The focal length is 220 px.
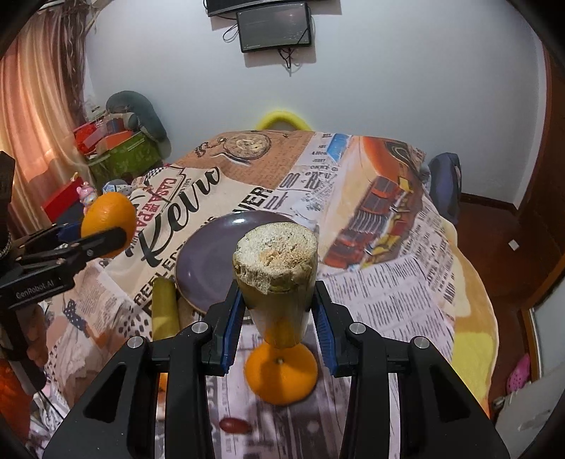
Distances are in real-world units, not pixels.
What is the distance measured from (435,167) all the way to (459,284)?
3.790 feet

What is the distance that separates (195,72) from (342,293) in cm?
147.9

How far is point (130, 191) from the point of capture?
666 mm

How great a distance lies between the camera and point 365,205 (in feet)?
1.20

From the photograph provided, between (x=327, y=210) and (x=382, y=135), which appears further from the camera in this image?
(x=382, y=135)

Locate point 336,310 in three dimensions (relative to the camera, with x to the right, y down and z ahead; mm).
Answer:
(26, 33, 87)

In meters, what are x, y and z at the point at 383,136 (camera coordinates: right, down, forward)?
(0.657, -0.595, 1.124)

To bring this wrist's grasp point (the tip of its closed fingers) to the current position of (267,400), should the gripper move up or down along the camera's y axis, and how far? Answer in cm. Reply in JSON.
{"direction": "down", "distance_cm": 10.8}

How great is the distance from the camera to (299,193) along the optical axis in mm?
415

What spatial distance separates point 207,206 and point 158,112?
138.6 cm

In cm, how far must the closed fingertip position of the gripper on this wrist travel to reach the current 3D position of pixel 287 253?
5.1

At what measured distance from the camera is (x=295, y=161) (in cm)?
50.8

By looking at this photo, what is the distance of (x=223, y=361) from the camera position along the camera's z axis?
63 millimetres

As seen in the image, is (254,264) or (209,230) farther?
(209,230)

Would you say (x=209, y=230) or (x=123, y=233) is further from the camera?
(x=209, y=230)

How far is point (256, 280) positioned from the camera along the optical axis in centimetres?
8.3

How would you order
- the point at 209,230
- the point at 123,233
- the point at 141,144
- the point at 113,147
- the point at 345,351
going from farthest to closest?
the point at 141,144, the point at 113,147, the point at 209,230, the point at 123,233, the point at 345,351

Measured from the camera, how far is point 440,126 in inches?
37.30

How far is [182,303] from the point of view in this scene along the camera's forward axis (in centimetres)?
26.3

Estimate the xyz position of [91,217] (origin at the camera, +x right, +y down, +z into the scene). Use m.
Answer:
(-0.158, -0.014, 0.137)

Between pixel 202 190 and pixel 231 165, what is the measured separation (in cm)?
11.2

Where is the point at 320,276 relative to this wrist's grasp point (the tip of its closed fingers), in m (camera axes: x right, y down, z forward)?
(0.056, 0.019, 0.143)

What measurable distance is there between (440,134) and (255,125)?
3.931ft

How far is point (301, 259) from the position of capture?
0.08 meters

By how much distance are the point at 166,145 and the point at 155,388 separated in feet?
5.79

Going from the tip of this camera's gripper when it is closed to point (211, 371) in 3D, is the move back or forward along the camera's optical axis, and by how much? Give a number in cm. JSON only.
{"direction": "back", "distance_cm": 6.7}

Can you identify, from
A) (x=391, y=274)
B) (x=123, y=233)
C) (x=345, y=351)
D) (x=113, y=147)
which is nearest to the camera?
(x=345, y=351)
